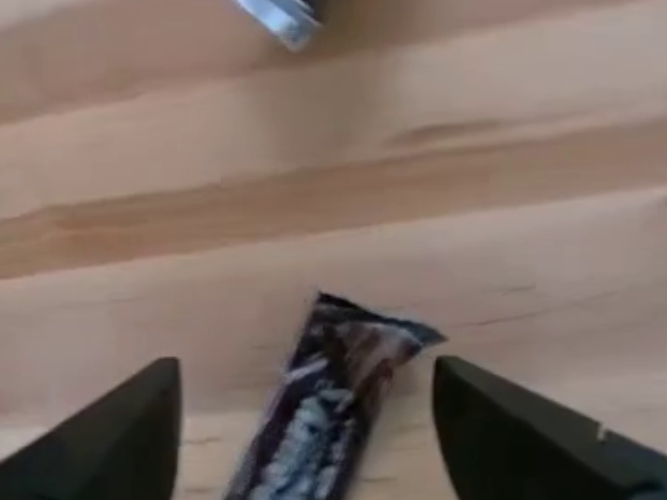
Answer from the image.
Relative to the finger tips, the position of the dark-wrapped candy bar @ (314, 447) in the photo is lower.
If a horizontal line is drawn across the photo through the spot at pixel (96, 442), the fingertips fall above it.
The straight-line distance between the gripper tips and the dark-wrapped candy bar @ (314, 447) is 4 centimetres.
